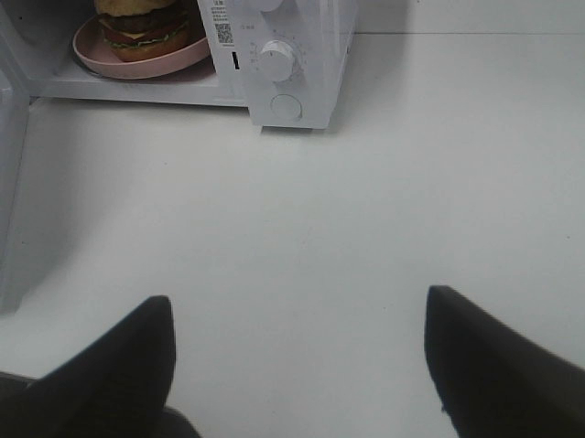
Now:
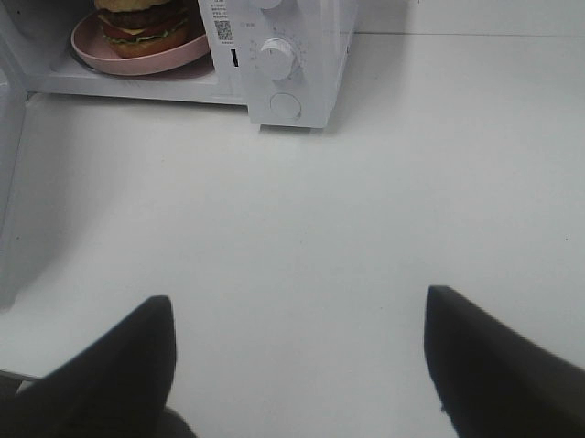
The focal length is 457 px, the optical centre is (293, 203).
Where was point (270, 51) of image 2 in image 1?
[270, 53]
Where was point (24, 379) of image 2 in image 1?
[27, 381]
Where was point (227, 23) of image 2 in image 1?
[227, 26]
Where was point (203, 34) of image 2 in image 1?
[204, 37]
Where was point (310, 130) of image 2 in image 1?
[312, 130]
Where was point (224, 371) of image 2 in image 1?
[228, 372]
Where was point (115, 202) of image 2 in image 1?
[118, 205]
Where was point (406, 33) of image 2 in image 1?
[407, 32]
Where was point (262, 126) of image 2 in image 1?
[263, 128]
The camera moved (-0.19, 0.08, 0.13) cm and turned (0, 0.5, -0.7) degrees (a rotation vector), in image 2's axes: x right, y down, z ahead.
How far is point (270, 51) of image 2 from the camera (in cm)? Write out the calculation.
Same point in image 1: (270, 53)
Lens distortion: small
Corrected for the turn = (270, 53) rotated by (0, -0.5, 0.7) degrees = (268, 53)
Parallax in x = 268 - 270 = -2 px, too small to triangulate
Depth ≈ 43.4 cm
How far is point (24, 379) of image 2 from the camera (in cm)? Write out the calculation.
Same point in image 1: (27, 381)
Lens distortion: small
Corrected for the turn = (27, 381) rotated by (0, -0.5, 0.7) degrees = (19, 379)
Parallax in x = 19 - 24 = -5 px, too small to triangulate
Depth ≈ 37.4 cm
